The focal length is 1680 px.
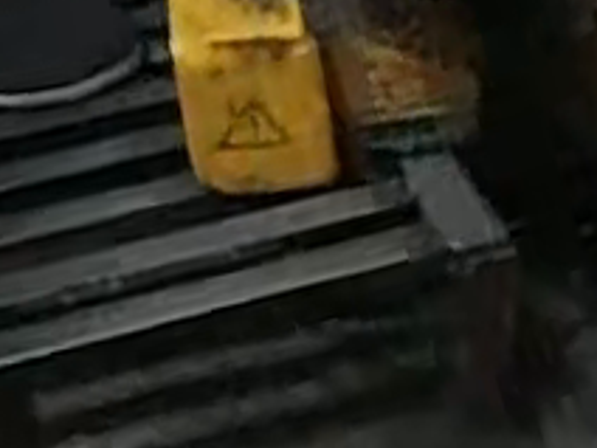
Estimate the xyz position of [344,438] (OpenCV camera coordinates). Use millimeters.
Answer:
(39, 182, 1446)

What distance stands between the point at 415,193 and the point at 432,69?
9.3 centimetres

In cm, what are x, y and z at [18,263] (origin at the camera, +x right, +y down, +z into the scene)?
(-20.7, 3.0, 123.4)

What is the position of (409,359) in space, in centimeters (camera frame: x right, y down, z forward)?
(9.5, 11.6, 146.7)

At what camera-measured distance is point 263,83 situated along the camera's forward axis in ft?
3.937

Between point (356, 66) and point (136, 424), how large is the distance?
1.247 feet

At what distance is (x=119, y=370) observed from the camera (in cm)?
141.2

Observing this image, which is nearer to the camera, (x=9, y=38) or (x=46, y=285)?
(x=46, y=285)

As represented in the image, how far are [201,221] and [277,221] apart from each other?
5.6 centimetres

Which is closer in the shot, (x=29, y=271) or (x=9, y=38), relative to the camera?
(x=29, y=271)

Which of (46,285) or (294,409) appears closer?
(46,285)

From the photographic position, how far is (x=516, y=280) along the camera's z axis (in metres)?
1.462

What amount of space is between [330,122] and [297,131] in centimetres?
2.6

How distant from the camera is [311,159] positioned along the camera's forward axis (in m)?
1.249

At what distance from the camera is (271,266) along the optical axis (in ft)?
4.052

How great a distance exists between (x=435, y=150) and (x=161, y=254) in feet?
0.725

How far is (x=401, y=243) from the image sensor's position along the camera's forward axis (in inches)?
49.49

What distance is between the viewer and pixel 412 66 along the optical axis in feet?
4.099

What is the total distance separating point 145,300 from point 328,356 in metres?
0.280

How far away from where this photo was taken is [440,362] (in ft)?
4.798

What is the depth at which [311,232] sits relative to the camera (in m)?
1.253
